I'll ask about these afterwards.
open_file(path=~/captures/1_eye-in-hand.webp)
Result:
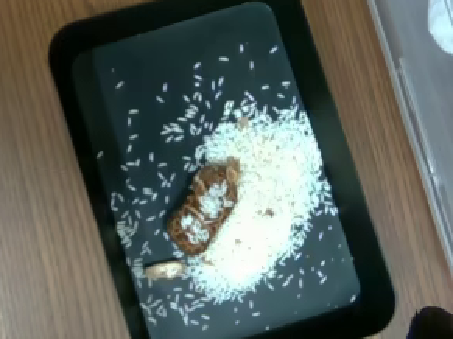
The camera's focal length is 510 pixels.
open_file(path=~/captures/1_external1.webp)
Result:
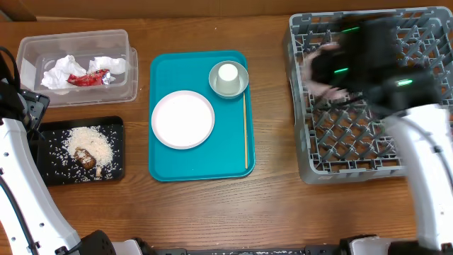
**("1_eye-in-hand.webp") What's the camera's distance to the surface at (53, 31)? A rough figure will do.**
382 mm

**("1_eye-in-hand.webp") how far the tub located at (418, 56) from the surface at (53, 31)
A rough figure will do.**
287 mm

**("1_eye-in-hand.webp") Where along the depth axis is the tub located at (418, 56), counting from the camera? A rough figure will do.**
413 mm

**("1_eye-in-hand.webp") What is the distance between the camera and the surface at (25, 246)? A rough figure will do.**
376 mm

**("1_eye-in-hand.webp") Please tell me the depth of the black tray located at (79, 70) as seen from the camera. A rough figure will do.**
382 mm

